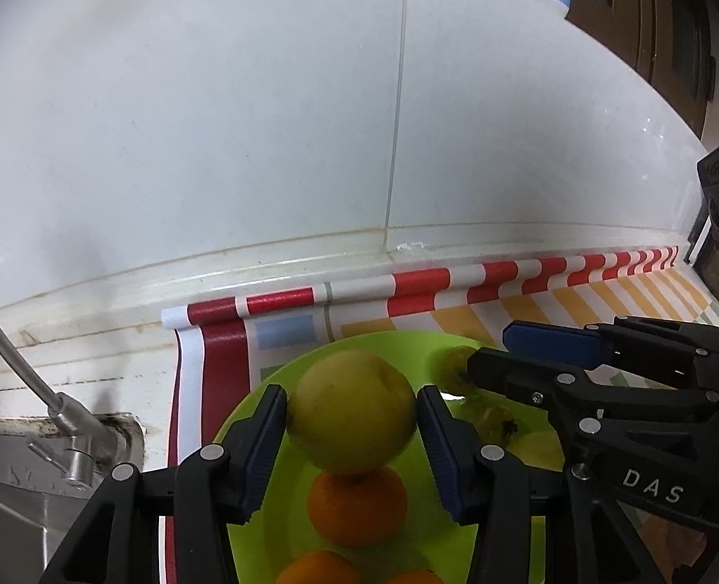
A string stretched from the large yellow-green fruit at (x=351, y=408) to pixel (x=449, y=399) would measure 10 cm.
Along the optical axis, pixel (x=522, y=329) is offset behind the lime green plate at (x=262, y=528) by 3 cm.
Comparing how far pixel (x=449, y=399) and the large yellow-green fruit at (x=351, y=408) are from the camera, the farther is pixel (x=449, y=399).
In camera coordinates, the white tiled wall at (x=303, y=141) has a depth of 16 cm.
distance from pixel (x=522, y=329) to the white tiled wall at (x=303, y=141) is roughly 15 cm
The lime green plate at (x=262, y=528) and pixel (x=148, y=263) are 17 cm apart.
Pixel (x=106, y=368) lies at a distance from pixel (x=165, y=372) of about 6 cm.
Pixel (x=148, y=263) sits 17 cm from the camera.
